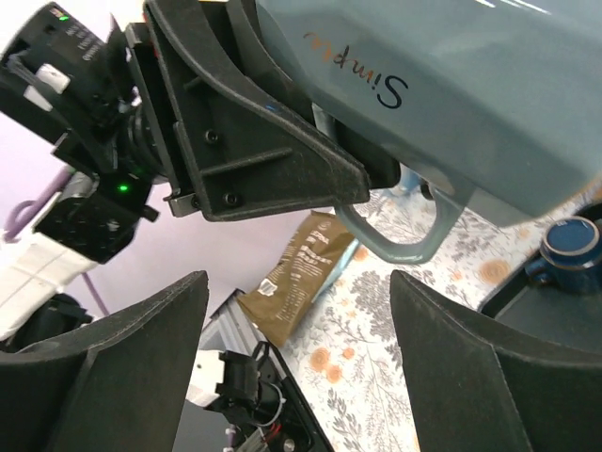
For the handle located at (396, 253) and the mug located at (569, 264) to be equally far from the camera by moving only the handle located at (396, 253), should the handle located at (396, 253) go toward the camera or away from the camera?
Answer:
away from the camera
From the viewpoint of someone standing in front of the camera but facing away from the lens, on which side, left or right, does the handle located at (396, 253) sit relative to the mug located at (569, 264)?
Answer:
left
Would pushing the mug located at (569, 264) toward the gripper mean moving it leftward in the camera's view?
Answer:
yes
